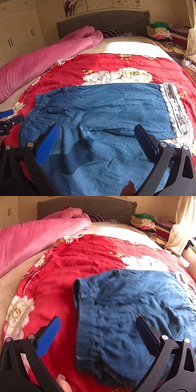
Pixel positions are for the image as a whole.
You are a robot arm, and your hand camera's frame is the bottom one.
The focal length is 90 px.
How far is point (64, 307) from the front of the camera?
0.205 m

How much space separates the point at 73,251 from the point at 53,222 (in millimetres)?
330

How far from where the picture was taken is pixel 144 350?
14.3cm

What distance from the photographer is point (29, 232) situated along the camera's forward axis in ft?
0.977

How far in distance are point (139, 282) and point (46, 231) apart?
0.540 m

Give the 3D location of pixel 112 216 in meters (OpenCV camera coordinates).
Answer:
(0.299, -1.548, 1.368)

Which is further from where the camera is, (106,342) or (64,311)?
(64,311)

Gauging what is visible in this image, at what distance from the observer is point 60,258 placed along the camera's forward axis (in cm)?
29.7

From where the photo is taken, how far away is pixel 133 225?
1.406m

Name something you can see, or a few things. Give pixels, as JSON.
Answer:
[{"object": "cream curtain", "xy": [179, 226]}]

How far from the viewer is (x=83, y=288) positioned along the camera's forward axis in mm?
211

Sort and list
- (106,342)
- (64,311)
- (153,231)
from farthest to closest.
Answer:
(153,231)
(64,311)
(106,342)

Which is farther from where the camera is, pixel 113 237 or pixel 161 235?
pixel 161 235

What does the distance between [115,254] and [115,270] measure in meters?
0.169

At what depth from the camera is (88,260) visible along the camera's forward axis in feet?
1.003

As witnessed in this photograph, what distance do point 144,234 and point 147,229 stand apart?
0.464 m

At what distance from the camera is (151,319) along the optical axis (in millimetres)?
183

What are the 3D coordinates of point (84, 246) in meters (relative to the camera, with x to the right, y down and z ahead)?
(-0.068, -0.236, 0.414)
